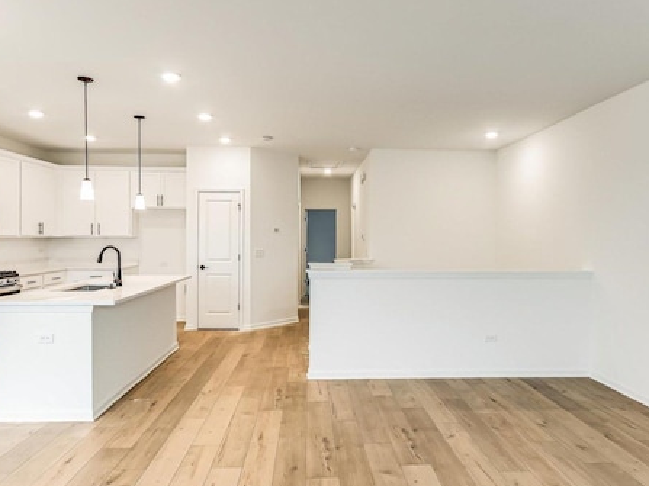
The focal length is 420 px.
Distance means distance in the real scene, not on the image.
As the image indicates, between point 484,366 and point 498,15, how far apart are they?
3.18 meters

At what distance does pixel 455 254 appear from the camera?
6.23 m

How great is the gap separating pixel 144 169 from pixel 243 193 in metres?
1.64

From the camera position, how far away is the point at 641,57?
2962 mm

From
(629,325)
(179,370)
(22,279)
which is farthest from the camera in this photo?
(22,279)

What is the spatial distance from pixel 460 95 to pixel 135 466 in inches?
149

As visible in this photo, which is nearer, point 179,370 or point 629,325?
point 629,325

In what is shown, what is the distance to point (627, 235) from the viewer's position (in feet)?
12.0

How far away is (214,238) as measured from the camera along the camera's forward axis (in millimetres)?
6213

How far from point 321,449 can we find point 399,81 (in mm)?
2864

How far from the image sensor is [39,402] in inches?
127

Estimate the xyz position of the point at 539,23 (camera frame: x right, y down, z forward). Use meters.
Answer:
(1.31, -1.34, 2.52)

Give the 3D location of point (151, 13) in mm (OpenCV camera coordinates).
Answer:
(-1005, -1339, 2458)

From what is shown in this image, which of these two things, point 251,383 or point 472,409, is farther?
point 251,383

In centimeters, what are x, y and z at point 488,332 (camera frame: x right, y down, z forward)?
(165, 90, 420)

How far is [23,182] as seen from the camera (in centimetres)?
565

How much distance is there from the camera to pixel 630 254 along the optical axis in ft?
12.0

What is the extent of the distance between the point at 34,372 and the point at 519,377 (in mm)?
4222

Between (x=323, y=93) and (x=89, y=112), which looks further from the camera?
(x=89, y=112)

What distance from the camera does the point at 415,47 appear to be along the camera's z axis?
9.33 feet

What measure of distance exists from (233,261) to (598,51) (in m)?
4.94

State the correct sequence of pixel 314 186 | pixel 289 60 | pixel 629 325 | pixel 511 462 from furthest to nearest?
pixel 314 186 > pixel 629 325 > pixel 289 60 > pixel 511 462

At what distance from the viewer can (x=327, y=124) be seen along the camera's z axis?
4836mm
